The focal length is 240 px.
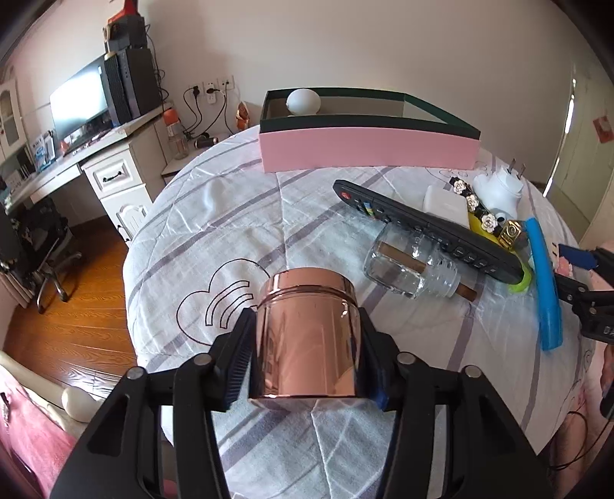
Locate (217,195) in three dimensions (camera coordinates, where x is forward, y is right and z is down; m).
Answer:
(0.208, -0.079, -0.053)

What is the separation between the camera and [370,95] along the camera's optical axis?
0.372m

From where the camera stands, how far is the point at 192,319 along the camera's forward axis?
0.122m

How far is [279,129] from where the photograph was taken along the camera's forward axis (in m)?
0.210

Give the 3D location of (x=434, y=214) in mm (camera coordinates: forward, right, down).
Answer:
(153, 98, -28)

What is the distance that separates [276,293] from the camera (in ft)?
0.305

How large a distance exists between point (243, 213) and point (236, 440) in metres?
0.160

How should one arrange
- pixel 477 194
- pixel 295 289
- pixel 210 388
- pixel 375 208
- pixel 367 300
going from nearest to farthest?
pixel 210 388, pixel 295 289, pixel 367 300, pixel 375 208, pixel 477 194

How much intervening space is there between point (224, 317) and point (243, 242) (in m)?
0.059

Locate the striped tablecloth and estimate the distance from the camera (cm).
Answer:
[238, 214], 18.6 cm

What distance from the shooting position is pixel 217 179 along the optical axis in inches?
9.13

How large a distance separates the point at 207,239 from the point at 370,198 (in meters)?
0.120

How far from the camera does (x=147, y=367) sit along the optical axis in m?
0.102

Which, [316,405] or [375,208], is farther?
[375,208]

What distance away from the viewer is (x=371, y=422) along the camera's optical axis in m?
0.081

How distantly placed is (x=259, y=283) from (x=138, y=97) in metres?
1.142

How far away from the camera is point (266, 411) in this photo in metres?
0.088

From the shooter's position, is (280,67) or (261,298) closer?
(261,298)
